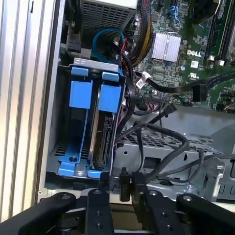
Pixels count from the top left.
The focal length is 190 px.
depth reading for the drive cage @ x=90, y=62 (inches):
7.4
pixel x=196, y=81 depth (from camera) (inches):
13.7
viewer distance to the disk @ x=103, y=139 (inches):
8.2
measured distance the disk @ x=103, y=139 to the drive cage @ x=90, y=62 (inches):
3.2
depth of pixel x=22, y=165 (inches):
13.5
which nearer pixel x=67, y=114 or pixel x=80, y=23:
pixel x=80, y=23
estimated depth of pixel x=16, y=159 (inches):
13.4
